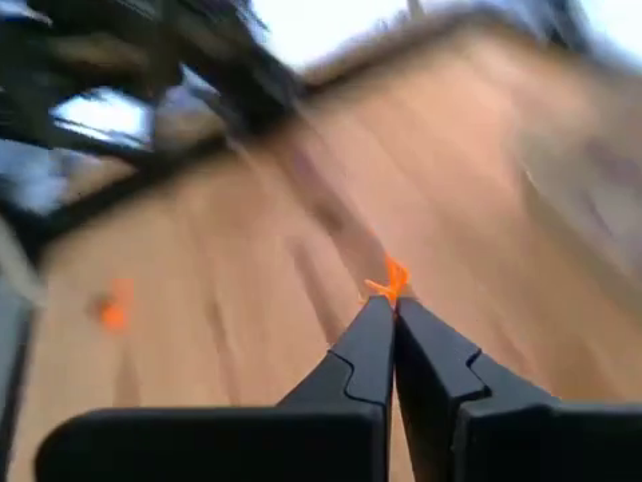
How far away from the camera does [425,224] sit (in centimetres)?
43.3

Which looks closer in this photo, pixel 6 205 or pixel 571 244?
pixel 571 244

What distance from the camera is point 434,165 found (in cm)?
48.6

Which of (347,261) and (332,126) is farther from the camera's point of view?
(332,126)

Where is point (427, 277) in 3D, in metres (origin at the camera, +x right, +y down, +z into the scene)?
(0.098, 0.034, 0.391)

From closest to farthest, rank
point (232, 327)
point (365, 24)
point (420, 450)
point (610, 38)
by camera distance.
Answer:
point (420, 450), point (232, 327), point (610, 38), point (365, 24)

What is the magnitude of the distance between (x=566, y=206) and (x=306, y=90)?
1.431 feet

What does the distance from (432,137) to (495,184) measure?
116mm

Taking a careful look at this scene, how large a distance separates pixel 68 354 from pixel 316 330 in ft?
0.945

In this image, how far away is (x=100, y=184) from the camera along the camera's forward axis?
68.3cm

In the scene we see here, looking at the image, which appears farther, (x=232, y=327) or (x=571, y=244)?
(x=232, y=327)

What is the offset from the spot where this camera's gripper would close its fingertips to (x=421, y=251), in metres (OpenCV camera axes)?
(0.079, -0.009, 0.305)

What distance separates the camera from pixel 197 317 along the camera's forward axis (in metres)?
0.459

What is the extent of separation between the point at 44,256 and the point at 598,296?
68.3cm

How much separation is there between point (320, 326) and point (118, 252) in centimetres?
32.9

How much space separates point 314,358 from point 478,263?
0.552ft

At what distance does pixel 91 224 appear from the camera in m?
0.651

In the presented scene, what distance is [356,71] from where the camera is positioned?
0.676m

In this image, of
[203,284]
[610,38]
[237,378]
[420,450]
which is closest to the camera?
[420,450]

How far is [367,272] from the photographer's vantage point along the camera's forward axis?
16.54 inches

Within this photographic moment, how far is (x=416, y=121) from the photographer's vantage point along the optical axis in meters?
0.551

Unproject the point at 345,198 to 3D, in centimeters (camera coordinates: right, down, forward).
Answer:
(3.0, -4.8, 50.0)

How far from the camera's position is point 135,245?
1.907ft

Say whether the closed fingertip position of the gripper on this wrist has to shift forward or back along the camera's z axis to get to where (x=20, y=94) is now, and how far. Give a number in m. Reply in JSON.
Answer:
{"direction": "forward", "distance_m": 0.139}

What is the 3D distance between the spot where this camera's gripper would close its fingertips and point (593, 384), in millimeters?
259

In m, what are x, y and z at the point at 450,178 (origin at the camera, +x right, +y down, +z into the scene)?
(0.141, -0.068, 0.463)

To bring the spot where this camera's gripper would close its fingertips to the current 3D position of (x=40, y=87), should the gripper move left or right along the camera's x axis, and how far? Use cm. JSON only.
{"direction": "left", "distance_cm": 17.3}
